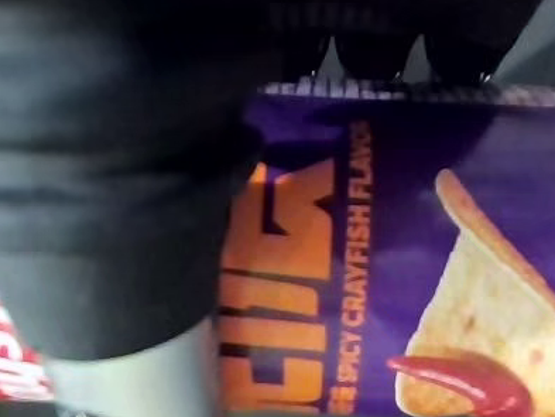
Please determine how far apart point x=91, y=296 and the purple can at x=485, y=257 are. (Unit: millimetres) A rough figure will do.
63mm

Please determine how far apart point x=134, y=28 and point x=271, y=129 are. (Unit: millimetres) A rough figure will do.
37mm

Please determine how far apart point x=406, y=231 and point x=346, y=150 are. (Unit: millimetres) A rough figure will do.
17mm

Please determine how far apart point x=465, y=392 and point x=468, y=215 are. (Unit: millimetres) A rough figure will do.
34mm

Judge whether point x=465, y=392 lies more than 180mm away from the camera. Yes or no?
no

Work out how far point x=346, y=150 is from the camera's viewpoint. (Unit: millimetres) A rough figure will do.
76mm

